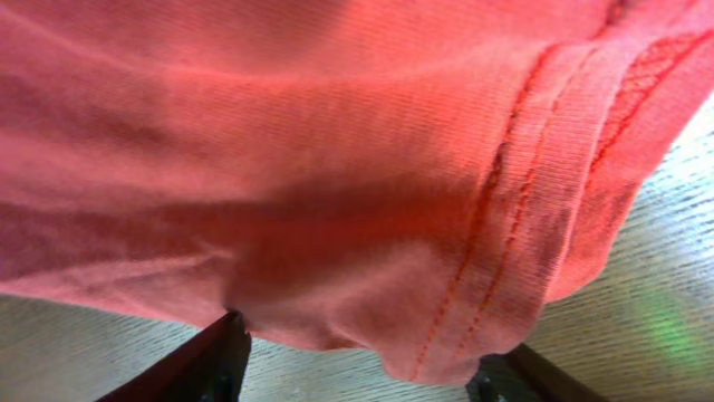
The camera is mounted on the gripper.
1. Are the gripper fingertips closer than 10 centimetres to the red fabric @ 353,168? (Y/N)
Y
